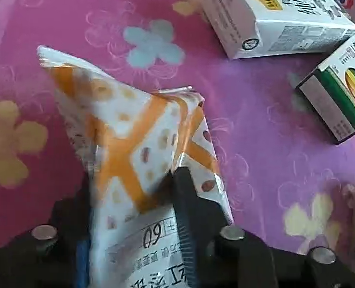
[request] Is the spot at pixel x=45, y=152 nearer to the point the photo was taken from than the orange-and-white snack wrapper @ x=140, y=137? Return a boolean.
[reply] false
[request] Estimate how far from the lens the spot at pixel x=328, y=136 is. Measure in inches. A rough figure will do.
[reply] 8 inches
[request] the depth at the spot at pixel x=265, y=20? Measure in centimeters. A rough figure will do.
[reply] 16 centimeters
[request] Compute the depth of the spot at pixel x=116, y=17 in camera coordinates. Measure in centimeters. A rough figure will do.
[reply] 17 centimeters
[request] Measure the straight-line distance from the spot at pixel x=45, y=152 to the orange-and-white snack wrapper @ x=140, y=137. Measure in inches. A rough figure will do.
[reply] 2 inches
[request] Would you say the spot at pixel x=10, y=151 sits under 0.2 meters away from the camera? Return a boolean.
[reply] true
